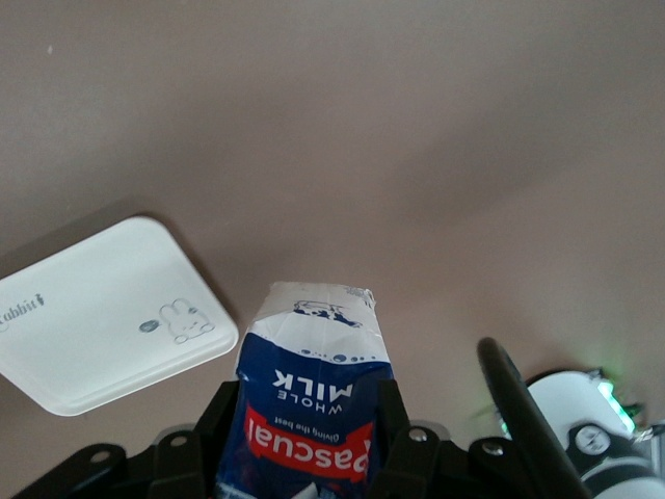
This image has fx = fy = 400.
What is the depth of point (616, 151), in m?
0.476
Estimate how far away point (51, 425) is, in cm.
59.0
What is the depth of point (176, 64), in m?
0.387
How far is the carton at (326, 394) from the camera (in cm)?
13.5
